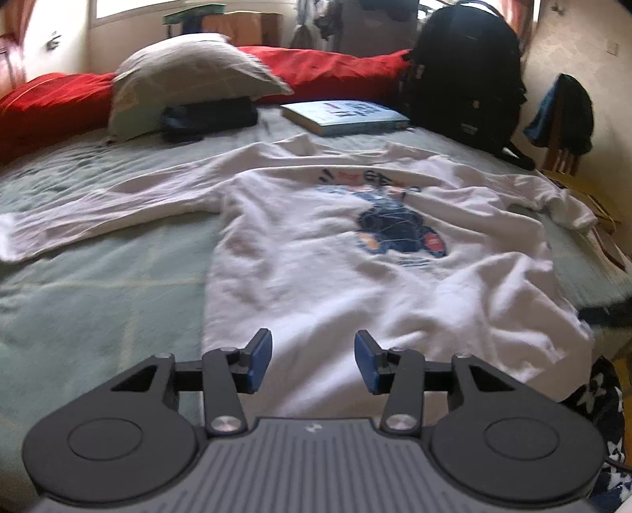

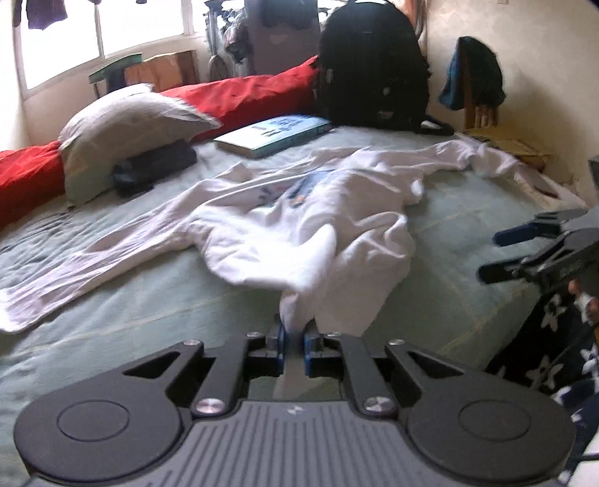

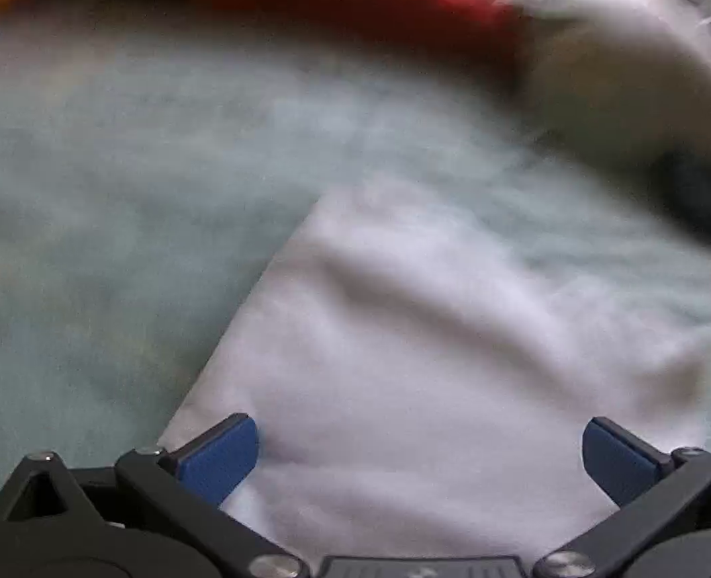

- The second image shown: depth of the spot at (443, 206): 40 centimeters.
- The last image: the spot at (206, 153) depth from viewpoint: 31 centimeters.
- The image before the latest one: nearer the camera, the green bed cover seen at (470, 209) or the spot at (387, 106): The green bed cover seen at (470, 209).
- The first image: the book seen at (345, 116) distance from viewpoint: 62 centimeters.
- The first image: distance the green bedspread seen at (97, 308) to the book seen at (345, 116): 60 centimeters.
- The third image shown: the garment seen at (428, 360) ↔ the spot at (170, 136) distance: 25 centimeters.
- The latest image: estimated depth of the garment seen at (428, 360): 18 centimeters.
